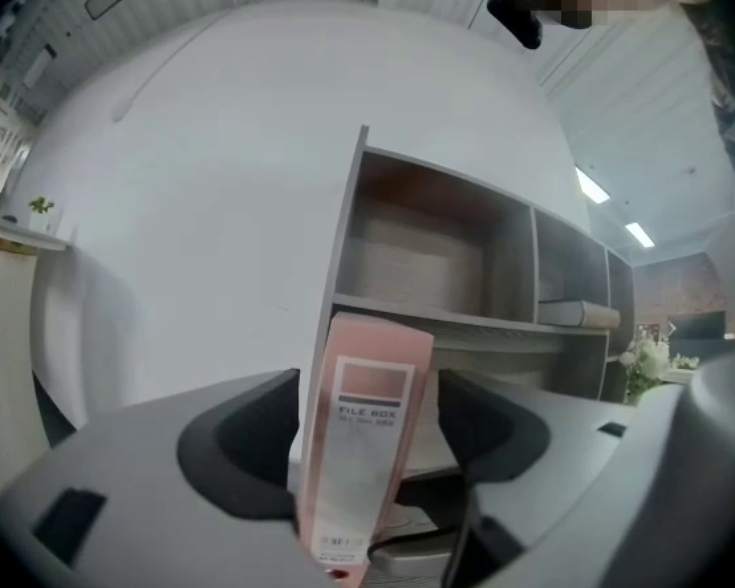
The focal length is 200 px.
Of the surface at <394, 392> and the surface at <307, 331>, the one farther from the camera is the surface at <307, 331>.
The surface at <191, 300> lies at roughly 324 millimetres from the camera.
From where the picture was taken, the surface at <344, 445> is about 97 millimetres away.
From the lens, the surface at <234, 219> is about 342 millimetres away.
